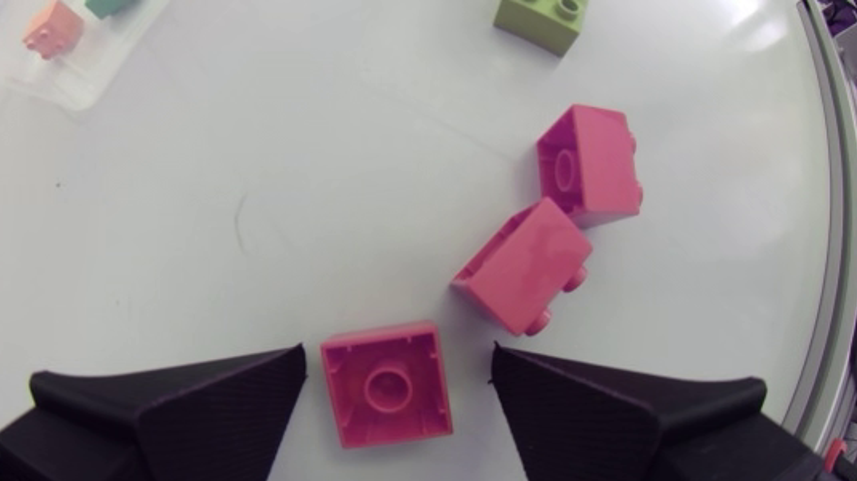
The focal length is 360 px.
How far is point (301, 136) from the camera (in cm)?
11.9
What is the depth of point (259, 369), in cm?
7.8
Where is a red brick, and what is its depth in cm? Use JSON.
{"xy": [390, 392], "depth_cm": 9.7}
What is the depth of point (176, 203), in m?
0.119
